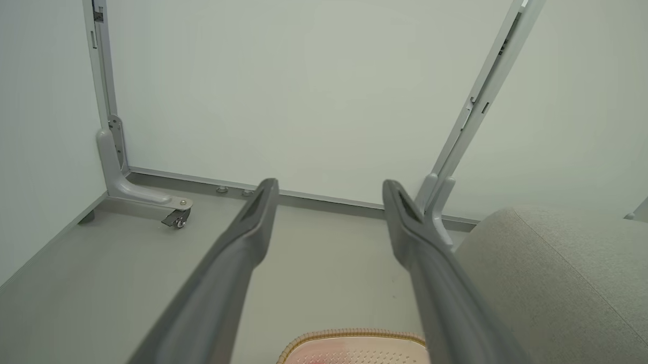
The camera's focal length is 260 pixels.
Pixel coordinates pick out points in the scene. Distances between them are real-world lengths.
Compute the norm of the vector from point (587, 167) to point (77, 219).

1606 mm.

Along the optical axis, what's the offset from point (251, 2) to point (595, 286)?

-212 mm.

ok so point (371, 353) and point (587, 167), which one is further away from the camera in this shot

Point (587, 167).

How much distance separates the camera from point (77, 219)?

599 mm.

